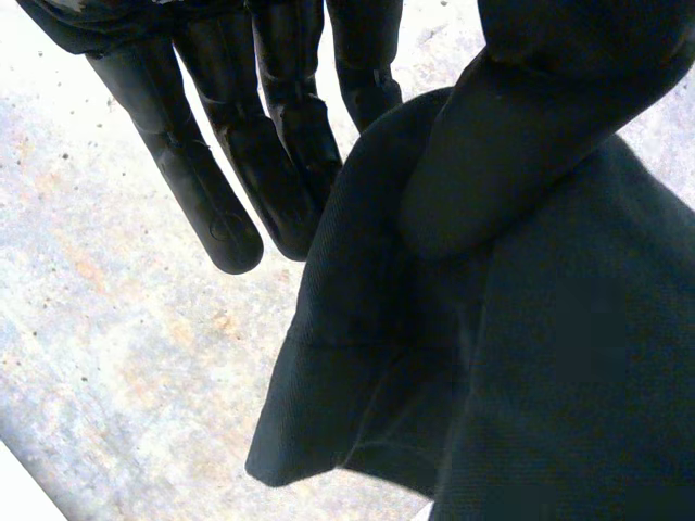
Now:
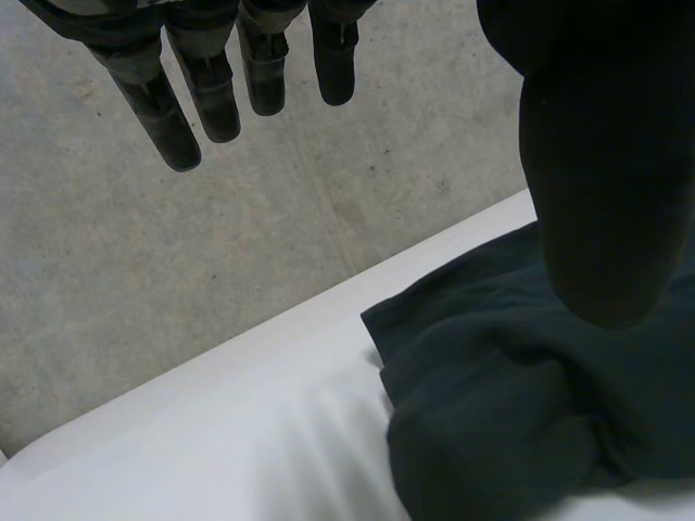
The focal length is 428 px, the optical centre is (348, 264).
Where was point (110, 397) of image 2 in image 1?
out of view
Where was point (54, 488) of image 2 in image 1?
out of view
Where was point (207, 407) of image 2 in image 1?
out of view
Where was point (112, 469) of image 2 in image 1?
out of view
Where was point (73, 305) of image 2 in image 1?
out of view
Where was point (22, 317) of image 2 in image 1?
out of view
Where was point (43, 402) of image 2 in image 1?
out of view
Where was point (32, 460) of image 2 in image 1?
out of view
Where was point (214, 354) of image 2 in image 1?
out of view
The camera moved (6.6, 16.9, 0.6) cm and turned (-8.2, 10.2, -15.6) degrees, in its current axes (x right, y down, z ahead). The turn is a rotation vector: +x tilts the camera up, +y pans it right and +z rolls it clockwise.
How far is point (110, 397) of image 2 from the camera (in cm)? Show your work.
Match in image 1: out of view, so can't triangulate
Depth ≈ 62.9 cm
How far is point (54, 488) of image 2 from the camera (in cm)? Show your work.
Match in image 1: out of view, so can't triangulate
Depth ≈ 45.7 cm
